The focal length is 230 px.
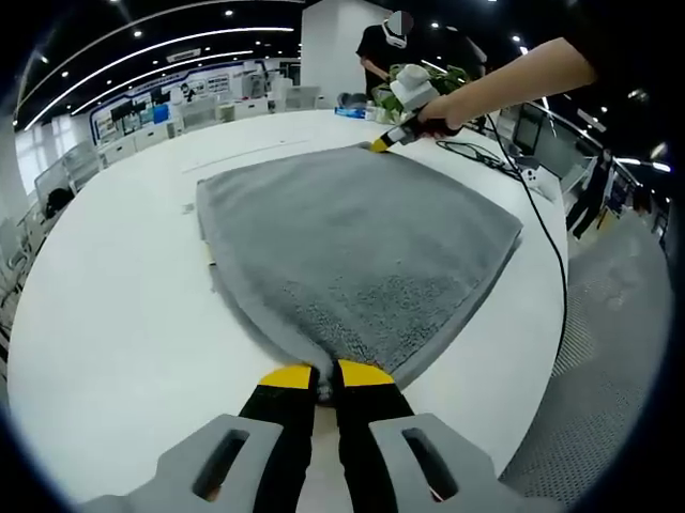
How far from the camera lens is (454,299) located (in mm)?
154

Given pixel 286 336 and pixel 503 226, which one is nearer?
pixel 286 336

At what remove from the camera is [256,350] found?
0.407ft

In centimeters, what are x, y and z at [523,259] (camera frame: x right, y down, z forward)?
(23.3, 0.0, 21.3)

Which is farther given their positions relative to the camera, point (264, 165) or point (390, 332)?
point (264, 165)

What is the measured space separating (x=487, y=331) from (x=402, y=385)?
8.5 centimetres

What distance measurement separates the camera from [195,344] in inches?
4.69

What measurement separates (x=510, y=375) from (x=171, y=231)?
343mm

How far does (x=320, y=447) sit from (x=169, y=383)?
9.8 centimetres

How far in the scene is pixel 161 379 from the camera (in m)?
0.095

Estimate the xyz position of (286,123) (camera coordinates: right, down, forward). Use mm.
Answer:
(-175, -462, 659)

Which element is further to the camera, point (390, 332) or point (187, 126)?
point (187, 126)

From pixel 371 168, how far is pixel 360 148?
0.123 m

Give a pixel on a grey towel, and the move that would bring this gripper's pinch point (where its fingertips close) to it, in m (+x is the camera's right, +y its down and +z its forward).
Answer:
(353, 242), offset (0.016, -0.065, 0.070)

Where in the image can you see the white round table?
(118, 310)

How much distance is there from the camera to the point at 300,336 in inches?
4.90

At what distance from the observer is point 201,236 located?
0.653 ft

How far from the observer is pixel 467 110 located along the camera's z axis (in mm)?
258

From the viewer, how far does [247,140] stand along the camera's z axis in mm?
482
